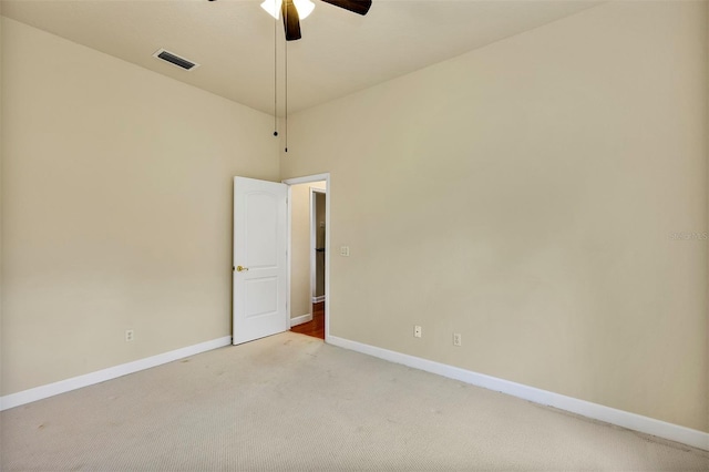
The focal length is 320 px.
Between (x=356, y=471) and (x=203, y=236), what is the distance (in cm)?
298

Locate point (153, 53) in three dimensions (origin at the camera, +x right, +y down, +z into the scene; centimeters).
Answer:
(-188, -170, 301)

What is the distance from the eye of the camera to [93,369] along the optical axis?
2.96m

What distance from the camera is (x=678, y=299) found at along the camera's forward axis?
2.14 meters

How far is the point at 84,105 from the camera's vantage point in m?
2.92

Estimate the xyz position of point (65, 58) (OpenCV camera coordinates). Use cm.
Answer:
(-252, -155, 281)

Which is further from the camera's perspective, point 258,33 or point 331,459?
point 258,33

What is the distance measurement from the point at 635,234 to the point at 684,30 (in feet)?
4.45

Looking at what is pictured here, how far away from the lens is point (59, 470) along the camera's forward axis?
1.87m

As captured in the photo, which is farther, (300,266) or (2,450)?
(300,266)

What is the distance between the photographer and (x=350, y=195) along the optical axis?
12.8ft

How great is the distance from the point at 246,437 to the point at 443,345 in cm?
190

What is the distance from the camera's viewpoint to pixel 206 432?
2229mm

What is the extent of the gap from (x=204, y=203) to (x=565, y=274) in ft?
12.3

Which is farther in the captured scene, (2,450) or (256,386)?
(256,386)

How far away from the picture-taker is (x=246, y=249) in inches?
162

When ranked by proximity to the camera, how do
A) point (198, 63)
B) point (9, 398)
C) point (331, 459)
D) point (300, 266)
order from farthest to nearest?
point (300, 266), point (198, 63), point (9, 398), point (331, 459)

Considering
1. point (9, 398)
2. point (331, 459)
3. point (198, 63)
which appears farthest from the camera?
point (198, 63)

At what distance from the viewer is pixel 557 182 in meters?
2.56

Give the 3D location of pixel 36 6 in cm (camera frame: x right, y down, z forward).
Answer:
(-237, -171, 240)

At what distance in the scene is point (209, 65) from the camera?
322cm

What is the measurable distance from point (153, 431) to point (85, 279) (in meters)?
1.58

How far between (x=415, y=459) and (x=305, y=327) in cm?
311
